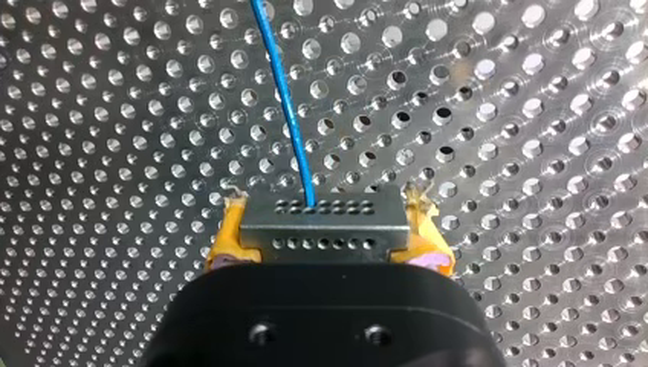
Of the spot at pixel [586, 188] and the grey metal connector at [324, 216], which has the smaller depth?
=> The grey metal connector at [324, 216], it seems.
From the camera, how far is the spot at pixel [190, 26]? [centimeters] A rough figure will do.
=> 24cm from the camera.
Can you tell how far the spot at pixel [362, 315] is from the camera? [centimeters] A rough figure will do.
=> Approximately 8cm.
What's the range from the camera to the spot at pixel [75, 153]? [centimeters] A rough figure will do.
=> 30cm from the camera.
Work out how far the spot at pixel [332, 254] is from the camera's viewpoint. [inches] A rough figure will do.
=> 5in.
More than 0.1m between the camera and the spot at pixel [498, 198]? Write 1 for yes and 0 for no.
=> 1
